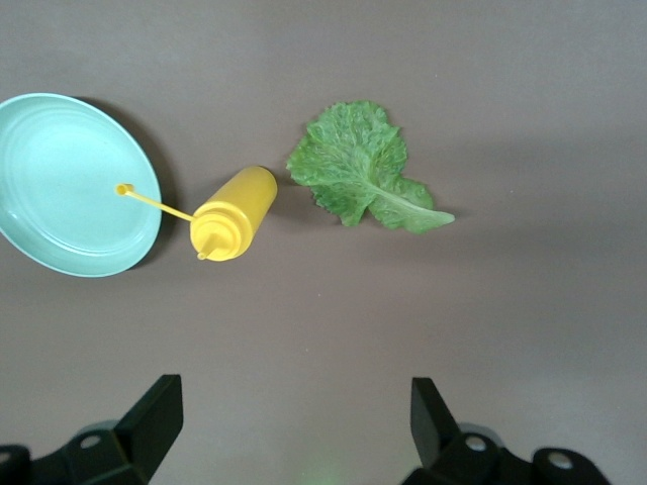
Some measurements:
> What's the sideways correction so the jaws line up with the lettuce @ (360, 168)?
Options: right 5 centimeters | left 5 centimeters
right 5 centimeters
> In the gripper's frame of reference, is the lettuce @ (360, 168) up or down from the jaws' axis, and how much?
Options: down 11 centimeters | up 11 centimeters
up 11 centimeters
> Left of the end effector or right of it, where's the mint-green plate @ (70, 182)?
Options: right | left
left
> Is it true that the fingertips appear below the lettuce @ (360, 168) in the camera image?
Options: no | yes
yes
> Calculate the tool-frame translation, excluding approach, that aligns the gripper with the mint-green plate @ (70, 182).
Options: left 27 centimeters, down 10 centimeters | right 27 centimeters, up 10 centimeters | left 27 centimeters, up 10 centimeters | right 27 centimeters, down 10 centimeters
left 27 centimeters, up 10 centimeters
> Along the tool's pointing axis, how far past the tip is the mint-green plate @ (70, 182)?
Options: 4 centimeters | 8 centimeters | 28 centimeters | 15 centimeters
28 centimeters
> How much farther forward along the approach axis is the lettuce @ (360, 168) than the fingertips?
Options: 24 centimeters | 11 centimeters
24 centimeters
